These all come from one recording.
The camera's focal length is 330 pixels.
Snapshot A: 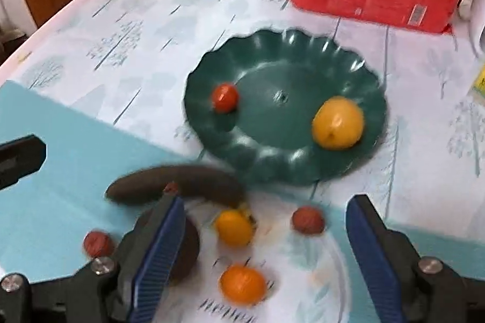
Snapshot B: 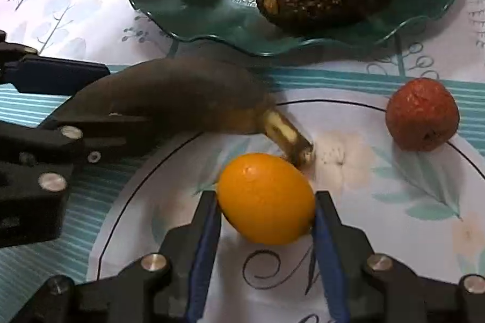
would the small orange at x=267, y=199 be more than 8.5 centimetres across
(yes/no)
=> No.
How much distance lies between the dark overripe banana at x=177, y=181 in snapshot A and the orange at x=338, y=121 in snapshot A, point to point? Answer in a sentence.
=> Measured in 3D, the distance from the dark overripe banana at x=177, y=181 in snapshot A to the orange at x=338, y=121 in snapshot A is 17.1 centimetres.
